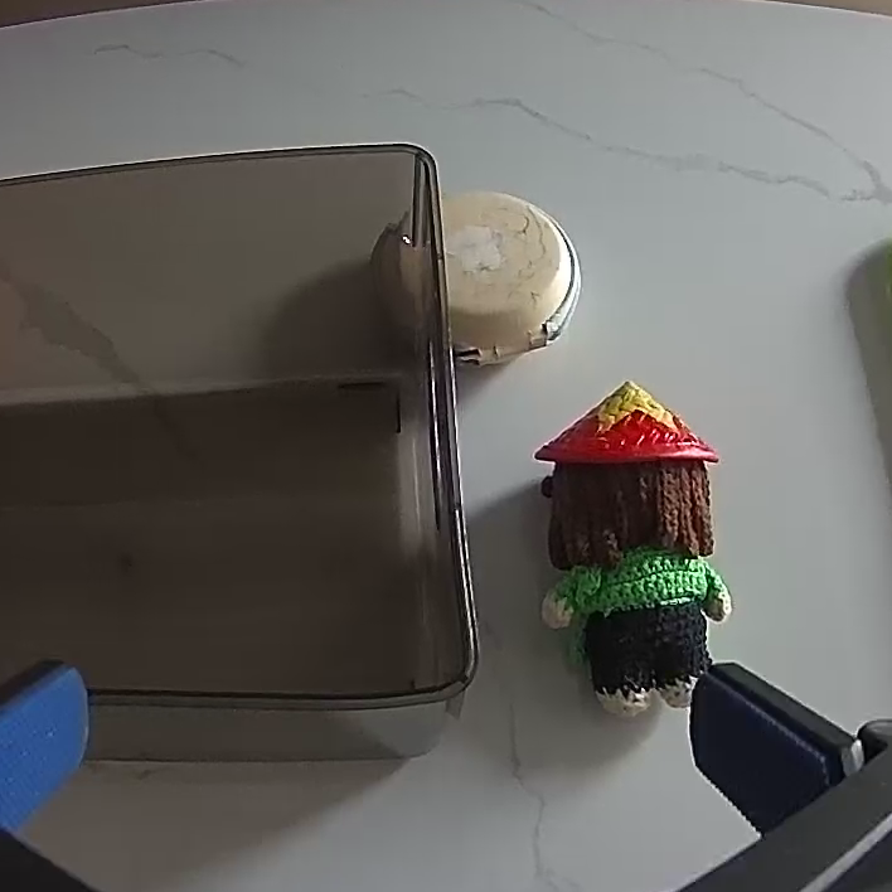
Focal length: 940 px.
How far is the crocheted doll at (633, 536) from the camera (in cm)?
40.0
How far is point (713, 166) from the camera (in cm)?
53.7
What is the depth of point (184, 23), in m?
0.62
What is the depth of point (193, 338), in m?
0.45
